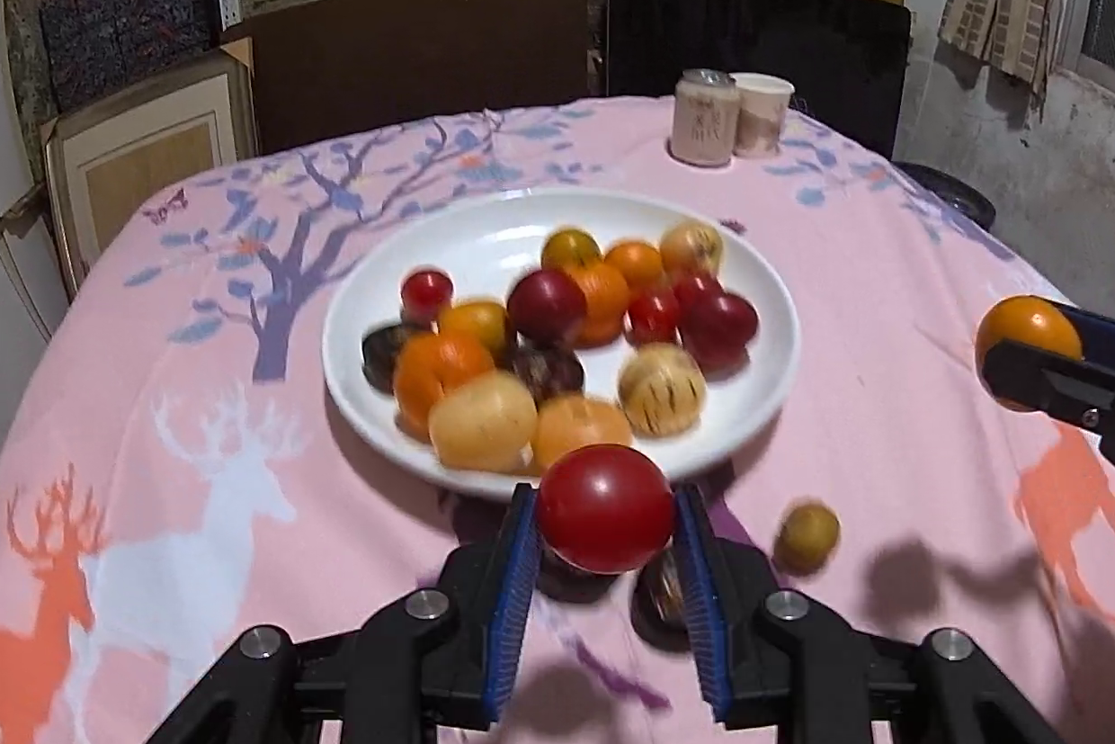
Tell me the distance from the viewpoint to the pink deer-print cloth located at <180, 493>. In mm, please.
208 millimetres

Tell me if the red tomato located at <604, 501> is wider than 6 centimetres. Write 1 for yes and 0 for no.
0

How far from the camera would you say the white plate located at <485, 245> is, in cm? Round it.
37 centimetres

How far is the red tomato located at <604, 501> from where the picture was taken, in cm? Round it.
11 centimetres

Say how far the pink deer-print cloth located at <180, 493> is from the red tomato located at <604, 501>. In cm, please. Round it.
23 centimetres

